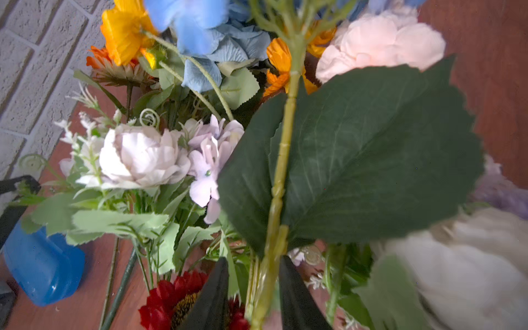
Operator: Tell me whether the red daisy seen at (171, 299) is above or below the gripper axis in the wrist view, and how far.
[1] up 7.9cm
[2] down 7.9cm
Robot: 2
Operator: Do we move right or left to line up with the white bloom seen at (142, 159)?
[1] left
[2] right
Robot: 1
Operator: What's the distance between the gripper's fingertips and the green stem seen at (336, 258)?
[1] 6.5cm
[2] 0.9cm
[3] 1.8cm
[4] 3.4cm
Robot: 1
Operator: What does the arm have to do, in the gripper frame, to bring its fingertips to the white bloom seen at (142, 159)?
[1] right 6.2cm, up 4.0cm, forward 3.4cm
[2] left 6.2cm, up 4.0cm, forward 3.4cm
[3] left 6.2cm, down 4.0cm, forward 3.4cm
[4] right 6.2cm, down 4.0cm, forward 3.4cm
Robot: 2
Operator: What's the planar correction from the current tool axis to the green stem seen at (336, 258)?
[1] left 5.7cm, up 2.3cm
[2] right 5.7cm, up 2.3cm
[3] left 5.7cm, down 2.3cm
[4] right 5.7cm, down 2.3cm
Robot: 4
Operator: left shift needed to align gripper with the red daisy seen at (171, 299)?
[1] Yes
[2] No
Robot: 1
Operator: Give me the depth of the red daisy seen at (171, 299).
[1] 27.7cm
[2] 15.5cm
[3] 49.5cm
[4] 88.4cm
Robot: 2
